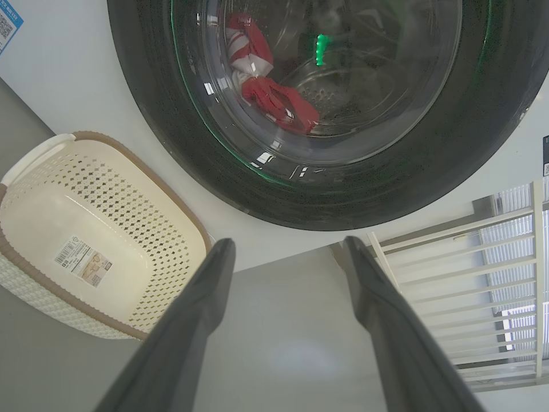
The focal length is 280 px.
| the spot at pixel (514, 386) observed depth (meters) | 2.06 |
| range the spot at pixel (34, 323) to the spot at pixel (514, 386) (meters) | 3.19 |
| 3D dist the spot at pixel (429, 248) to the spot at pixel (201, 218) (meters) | 1.56 |
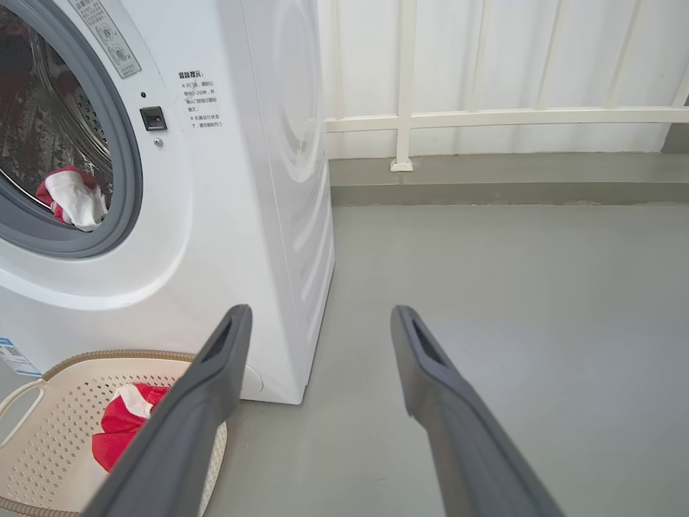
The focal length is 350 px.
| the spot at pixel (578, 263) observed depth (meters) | 0.90 |
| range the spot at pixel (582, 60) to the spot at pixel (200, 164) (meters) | 1.21 |
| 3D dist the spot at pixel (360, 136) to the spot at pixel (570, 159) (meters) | 0.71 |
